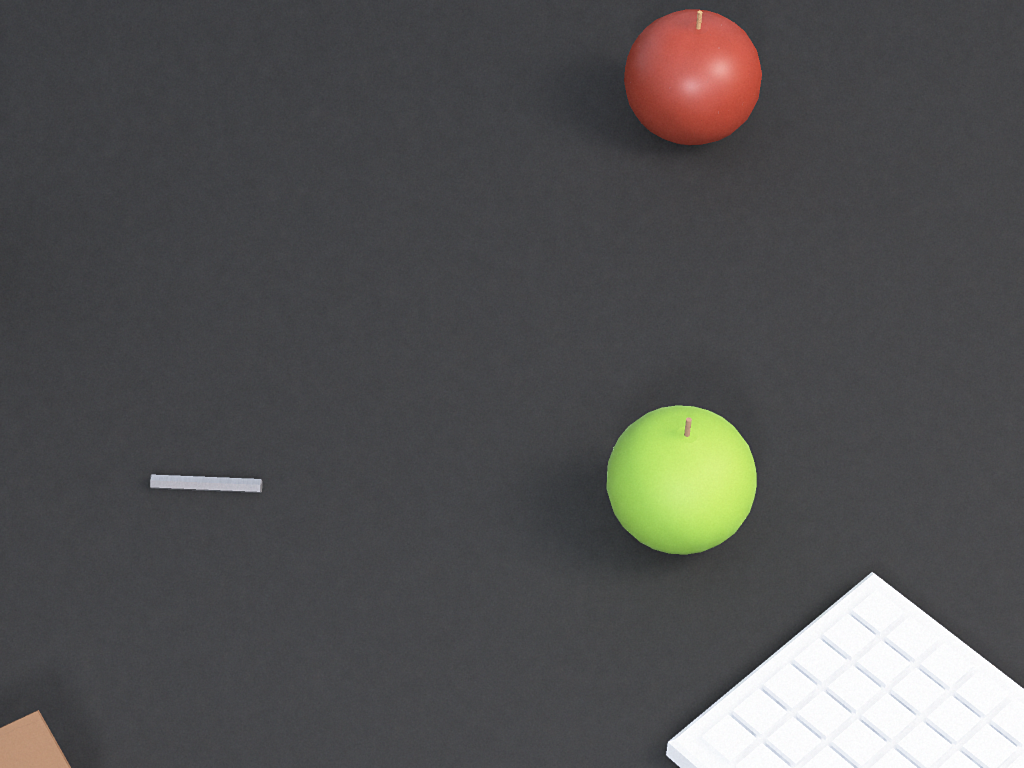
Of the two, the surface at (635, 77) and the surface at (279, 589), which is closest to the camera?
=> The surface at (279, 589).
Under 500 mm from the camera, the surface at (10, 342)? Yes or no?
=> No.
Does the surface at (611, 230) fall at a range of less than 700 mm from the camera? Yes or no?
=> No.
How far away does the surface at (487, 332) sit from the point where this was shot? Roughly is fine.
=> About 1077 mm.
